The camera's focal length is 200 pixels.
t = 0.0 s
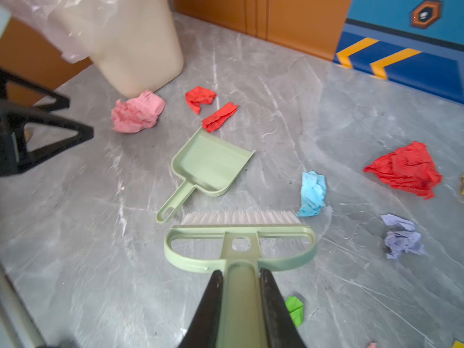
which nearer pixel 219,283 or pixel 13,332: Pixel 219,283.
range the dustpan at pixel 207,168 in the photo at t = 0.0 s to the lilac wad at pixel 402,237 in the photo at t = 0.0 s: 31.8 cm.
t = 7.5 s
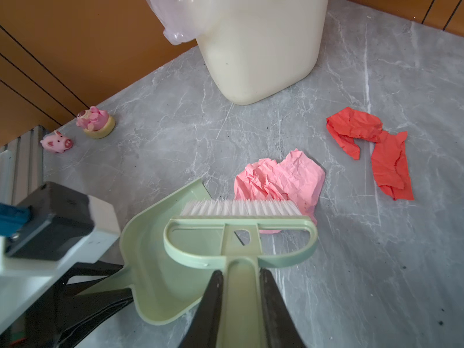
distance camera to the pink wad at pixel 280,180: 24.9 cm.
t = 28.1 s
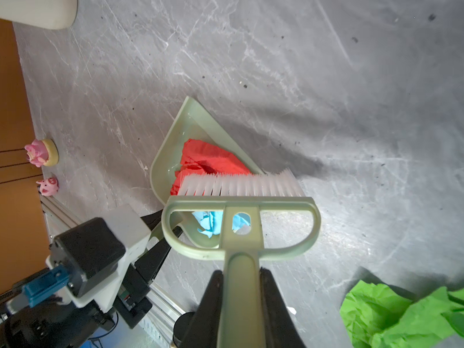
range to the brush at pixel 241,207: 11.5 cm.
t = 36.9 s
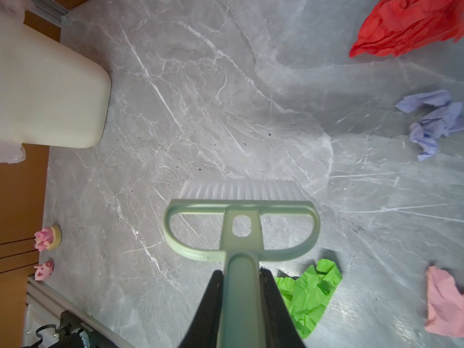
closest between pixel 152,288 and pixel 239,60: Pixel 239,60.
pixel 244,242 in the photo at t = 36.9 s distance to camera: 9.8 cm.
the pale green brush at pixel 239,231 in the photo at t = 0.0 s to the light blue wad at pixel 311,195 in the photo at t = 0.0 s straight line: 22.7 cm.
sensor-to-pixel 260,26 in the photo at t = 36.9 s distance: 28.1 cm.
